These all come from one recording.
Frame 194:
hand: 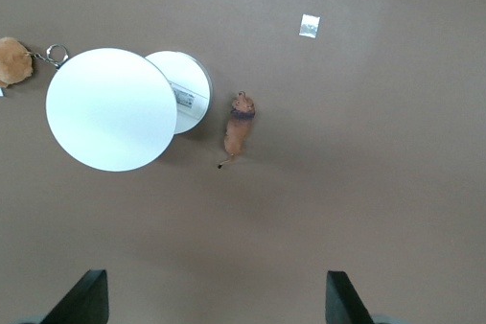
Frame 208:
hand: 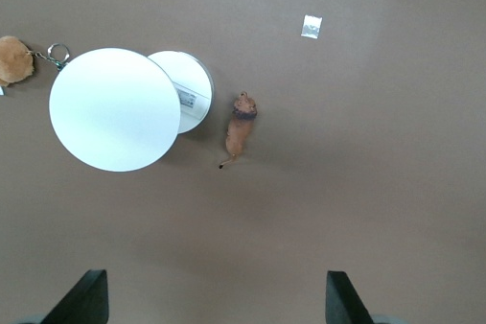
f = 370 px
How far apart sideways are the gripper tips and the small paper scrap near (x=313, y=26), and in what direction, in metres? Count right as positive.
0.111
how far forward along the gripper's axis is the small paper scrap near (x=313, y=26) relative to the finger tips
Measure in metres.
0.383
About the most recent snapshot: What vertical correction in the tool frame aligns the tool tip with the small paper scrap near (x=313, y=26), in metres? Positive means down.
-0.190
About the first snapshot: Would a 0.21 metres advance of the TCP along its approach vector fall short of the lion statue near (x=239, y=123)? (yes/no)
Yes
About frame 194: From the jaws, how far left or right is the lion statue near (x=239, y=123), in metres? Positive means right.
0.006
